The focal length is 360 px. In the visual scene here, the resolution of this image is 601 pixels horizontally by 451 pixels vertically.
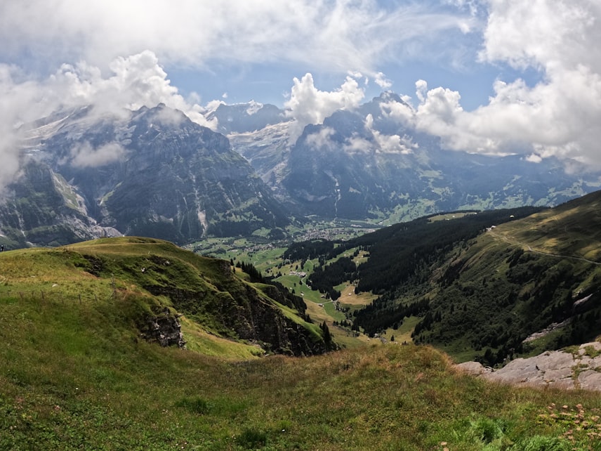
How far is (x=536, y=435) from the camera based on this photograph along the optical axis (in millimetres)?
14062

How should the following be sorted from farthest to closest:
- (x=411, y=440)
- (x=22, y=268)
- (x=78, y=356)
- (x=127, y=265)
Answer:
(x=127, y=265)
(x=22, y=268)
(x=78, y=356)
(x=411, y=440)

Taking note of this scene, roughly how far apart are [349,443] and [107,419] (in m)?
13.8

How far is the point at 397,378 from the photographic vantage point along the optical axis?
24.8m

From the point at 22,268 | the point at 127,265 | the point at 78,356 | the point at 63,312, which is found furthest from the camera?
the point at 127,265

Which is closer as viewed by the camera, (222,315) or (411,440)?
(411,440)

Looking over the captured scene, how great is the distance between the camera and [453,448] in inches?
572

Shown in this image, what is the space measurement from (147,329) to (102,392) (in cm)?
1681

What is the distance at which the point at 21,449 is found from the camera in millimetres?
15298

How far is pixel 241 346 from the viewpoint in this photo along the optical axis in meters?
67.1

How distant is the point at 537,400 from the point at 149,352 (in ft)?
107

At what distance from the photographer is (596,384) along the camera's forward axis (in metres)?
26.8

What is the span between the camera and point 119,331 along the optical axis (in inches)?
1459

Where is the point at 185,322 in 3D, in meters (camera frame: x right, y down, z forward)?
(-20.74, 17.60, 66.15)

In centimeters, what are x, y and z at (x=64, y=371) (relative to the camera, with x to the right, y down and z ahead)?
(-1661, 1038, 2608)

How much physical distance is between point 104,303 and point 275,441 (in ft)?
96.5

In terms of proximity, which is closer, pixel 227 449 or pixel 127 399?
pixel 227 449

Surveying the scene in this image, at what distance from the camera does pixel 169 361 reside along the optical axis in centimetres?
3638

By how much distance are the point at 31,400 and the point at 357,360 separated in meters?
21.7

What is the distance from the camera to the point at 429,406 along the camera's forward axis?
20.2 m

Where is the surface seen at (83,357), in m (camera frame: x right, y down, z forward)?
(-17.64, 10.85, 30.07)

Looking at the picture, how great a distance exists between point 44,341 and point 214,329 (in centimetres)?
4646

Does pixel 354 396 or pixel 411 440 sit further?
pixel 354 396
